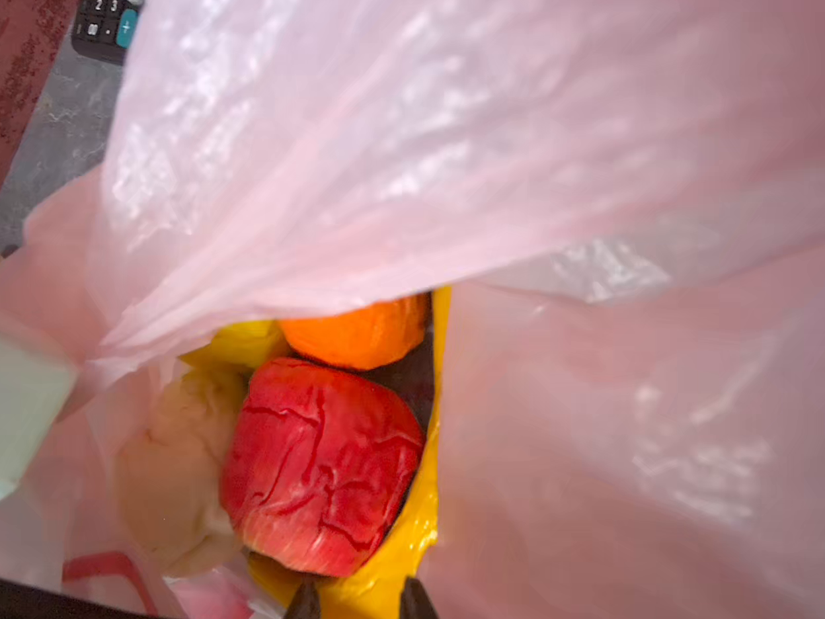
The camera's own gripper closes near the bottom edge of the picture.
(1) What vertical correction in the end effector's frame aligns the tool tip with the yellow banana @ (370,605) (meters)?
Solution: down by 0.054 m
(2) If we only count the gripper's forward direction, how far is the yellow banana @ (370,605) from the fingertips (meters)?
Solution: 0.040 m
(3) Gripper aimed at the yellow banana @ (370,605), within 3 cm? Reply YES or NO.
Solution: NO
